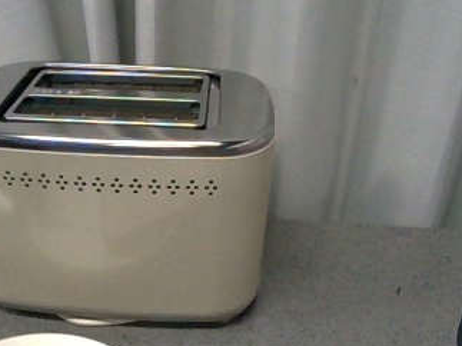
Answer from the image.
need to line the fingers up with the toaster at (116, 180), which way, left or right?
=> left
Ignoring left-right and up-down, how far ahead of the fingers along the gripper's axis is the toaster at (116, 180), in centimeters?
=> approximately 28.1 cm
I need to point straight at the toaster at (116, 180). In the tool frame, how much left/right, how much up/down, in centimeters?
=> 4.5 cm left and 13.0 cm down
